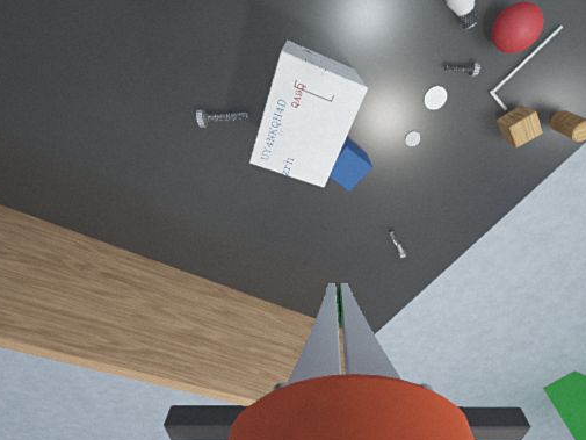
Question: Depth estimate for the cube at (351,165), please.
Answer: The depth at the cube at (351,165) is 357 millimetres.

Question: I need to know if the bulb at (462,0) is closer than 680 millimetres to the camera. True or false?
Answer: True

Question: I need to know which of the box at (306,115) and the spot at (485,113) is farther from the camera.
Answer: Comparing how far the box at (306,115) and the spot at (485,113) are from the camera, the farther is the spot at (485,113).

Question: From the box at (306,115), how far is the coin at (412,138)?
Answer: As the crow flies, the box at (306,115) to the coin at (412,138) is 169 millimetres.

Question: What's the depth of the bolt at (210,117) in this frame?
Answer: The bolt at (210,117) sits 363 millimetres from the camera.

